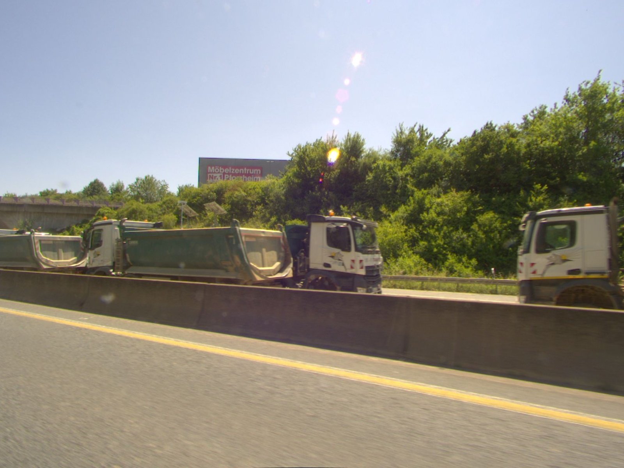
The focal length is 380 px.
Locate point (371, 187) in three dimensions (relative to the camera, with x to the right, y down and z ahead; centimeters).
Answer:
(572, -432, 3754)

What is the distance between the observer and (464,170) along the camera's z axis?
31326 mm

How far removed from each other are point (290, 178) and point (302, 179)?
251cm

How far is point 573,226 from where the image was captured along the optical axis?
32.9ft

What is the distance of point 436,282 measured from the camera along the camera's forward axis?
893 inches

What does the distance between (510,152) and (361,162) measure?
14.1 metres

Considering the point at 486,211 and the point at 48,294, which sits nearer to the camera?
the point at 48,294

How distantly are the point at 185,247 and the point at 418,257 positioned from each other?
59.9 feet

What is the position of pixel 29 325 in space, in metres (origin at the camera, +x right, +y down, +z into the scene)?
(-5.48, 1.70, 7.22)

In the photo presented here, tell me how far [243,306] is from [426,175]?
28.8m

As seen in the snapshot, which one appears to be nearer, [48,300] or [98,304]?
[98,304]

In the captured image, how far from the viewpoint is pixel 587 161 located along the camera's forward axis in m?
26.5

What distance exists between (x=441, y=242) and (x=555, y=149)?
9954 mm

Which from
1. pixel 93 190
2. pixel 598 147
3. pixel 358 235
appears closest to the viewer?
pixel 358 235

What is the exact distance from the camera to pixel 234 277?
11.3 m

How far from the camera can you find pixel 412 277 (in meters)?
23.3

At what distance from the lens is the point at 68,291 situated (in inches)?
387

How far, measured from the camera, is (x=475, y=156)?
30089 mm

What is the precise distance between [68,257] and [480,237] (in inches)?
958

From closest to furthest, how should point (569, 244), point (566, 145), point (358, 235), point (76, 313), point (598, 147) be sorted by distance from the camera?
point (76, 313) → point (569, 244) → point (358, 235) → point (598, 147) → point (566, 145)

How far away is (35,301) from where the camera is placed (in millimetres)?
10316

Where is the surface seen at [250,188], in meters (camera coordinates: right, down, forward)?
(-7.90, -5.55, 48.89)

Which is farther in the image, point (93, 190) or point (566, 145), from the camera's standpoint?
point (93, 190)
